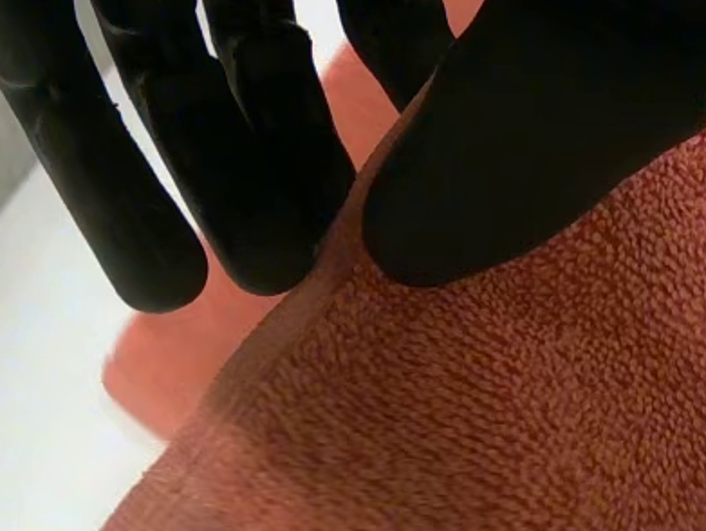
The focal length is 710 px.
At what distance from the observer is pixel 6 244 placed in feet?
1.915

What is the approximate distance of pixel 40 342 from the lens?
445 millimetres

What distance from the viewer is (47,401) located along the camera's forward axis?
391 millimetres

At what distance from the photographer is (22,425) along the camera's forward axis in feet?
1.279

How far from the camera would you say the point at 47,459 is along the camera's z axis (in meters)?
0.353

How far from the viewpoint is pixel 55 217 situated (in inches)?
21.84
